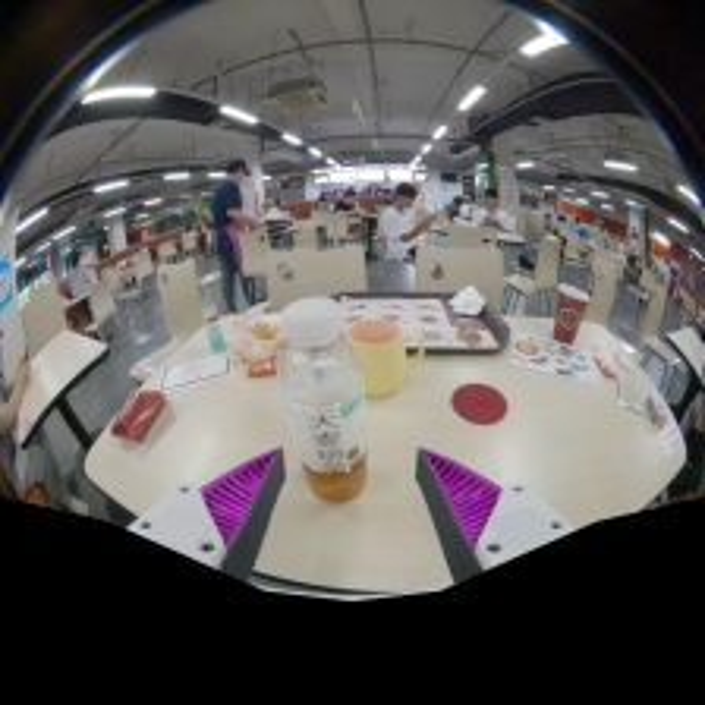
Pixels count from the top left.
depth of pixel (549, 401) 0.359 m
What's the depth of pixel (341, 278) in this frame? 0.909 m
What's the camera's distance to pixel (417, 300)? 0.707 m
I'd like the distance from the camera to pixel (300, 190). 7.050 m
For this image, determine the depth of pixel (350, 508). 0.256 m
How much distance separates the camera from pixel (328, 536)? 0.228 m
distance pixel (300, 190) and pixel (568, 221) 7.319 m
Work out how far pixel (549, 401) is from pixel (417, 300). 0.436 m
